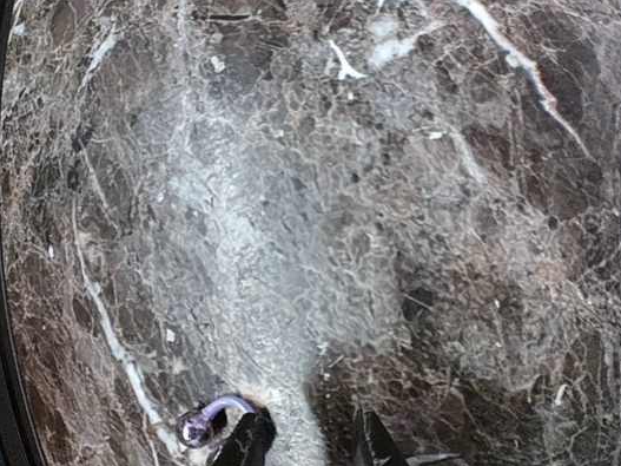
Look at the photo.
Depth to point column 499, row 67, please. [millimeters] 107
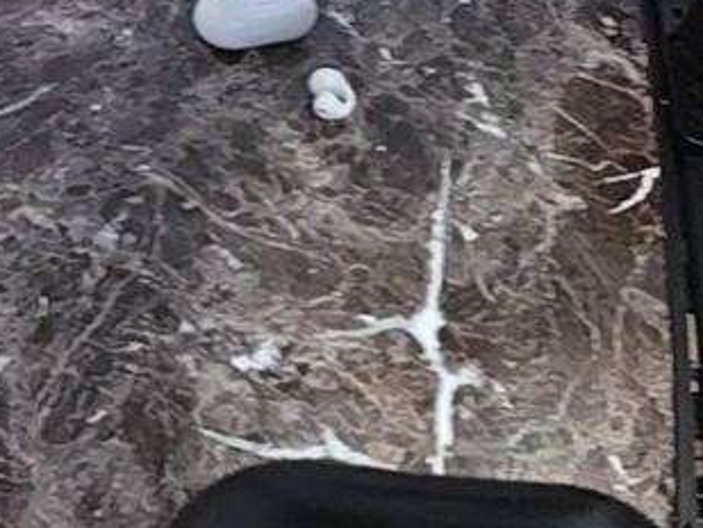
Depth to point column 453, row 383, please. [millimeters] 298
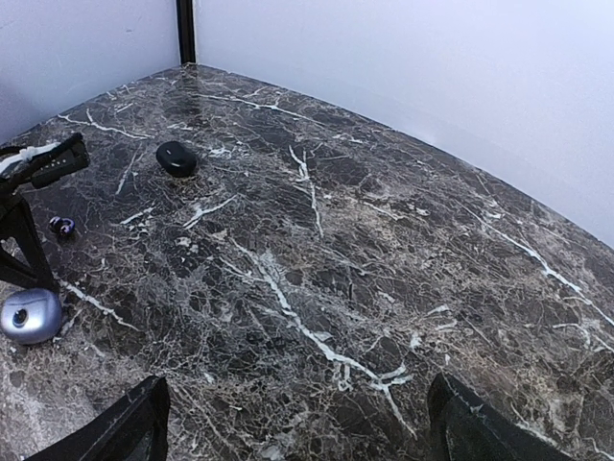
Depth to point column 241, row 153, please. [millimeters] 414
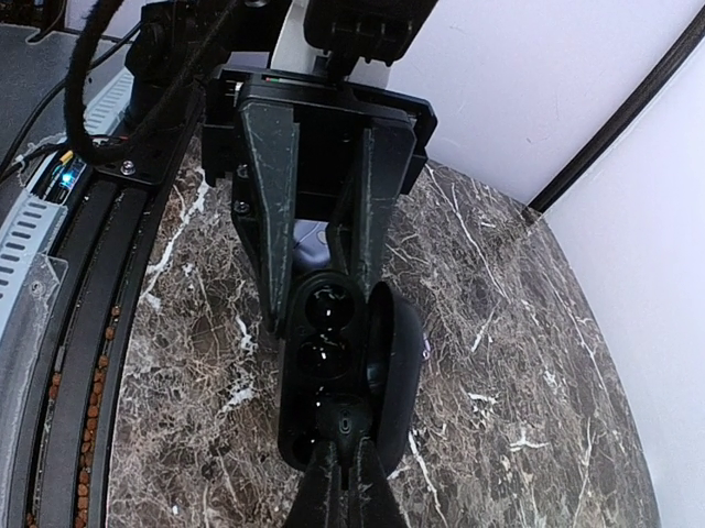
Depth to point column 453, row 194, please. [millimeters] 579
